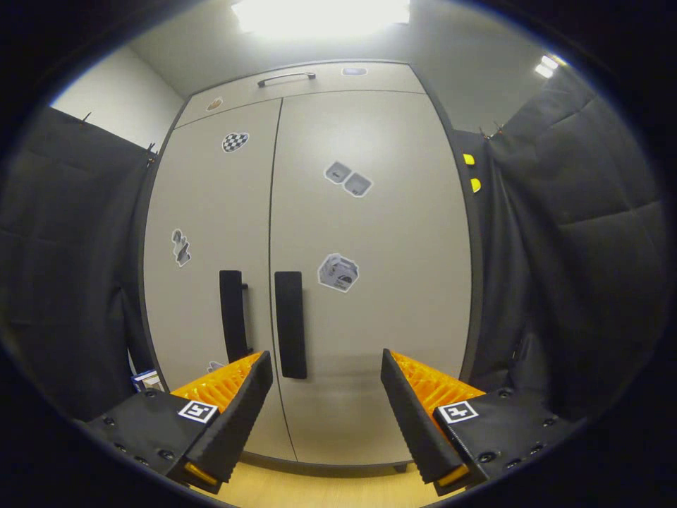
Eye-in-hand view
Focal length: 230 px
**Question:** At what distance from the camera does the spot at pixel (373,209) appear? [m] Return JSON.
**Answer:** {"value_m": 0.256}

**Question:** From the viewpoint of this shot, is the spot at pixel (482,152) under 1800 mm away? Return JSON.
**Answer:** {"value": true}

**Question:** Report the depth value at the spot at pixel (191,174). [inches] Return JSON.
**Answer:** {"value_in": 11.2}

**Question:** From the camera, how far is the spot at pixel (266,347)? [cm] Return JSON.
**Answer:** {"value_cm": 25.5}

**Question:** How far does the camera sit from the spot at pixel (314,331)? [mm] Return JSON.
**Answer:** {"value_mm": 250}

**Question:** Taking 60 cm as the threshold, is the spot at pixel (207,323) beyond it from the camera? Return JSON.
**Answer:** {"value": false}

